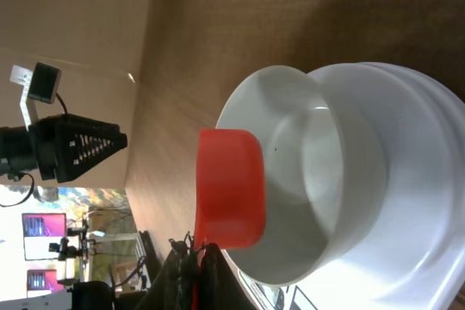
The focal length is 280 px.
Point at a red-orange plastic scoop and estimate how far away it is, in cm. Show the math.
Pixel: (231, 212)
Edges: (229, 129), (229, 248)
Apparent size = 248 − 129 = 119 px
Real size ≈ 5.3 cm
Depth = focal length × real size ÷ apparent size = 280 × 5.3 ÷ 119 = 12.5 cm
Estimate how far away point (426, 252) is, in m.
0.124
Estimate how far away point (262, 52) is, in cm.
30.6
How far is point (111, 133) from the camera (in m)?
0.343
